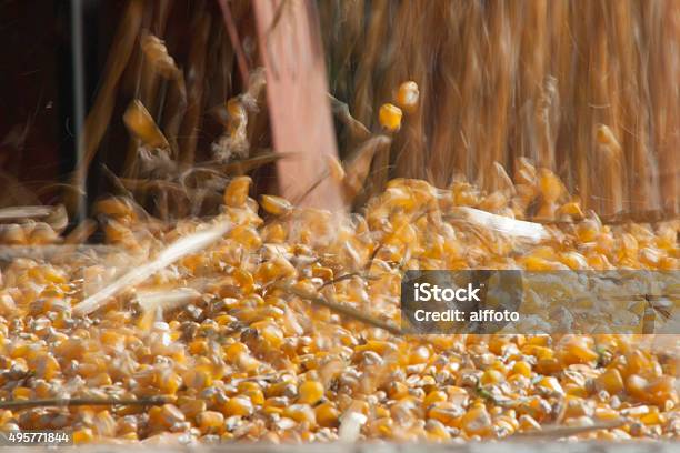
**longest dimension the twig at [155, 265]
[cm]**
7.5

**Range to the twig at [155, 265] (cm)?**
62.0

